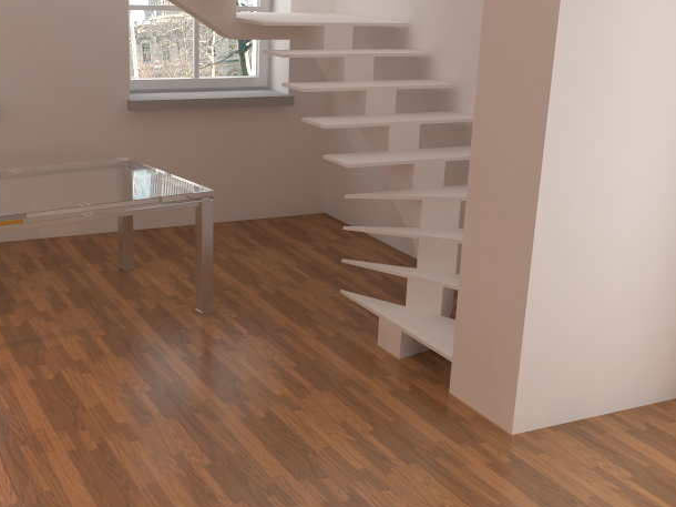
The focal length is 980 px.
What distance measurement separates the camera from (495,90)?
437 centimetres

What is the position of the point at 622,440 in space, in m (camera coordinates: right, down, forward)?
(1.29, 0.85, 4.50)

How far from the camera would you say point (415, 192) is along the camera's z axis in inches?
228

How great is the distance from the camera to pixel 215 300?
6083mm

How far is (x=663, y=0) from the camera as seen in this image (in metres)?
4.22

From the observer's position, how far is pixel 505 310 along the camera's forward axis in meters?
4.45

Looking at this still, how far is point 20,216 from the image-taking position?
195 inches

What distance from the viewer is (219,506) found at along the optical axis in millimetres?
3780

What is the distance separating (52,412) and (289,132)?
3.99m

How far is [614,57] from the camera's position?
4177mm

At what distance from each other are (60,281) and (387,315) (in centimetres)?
225

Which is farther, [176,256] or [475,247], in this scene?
[176,256]

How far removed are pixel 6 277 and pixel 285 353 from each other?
7.06 ft

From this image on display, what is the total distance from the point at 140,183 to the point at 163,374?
1.31 metres

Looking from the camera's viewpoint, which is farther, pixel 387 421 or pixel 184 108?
pixel 184 108

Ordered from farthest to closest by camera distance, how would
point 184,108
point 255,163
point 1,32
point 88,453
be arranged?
point 255,163 > point 184,108 > point 1,32 > point 88,453

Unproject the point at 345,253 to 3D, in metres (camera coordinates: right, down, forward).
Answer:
(0.05, 0.00, 7.19)

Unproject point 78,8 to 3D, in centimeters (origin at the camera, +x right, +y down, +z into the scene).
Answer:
(-183, -172, 691)

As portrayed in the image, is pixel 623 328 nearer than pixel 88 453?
No

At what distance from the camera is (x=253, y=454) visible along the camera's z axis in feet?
13.8

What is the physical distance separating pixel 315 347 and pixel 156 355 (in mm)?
867

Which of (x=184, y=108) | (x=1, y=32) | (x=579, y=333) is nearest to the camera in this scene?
(x=579, y=333)

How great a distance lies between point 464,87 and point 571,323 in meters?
2.41
